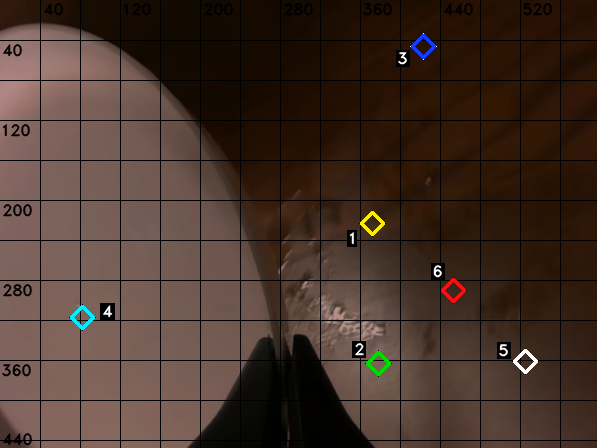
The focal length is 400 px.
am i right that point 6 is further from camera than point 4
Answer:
yep
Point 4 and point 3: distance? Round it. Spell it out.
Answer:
nineteen centimetres
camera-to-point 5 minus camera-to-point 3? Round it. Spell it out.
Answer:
four centimetres
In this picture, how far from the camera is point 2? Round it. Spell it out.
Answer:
twenty-five centimetres
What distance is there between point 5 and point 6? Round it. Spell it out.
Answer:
six centimetres
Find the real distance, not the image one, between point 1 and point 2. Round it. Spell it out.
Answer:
nine centimetres
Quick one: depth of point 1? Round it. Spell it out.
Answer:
twenty-two centimetres
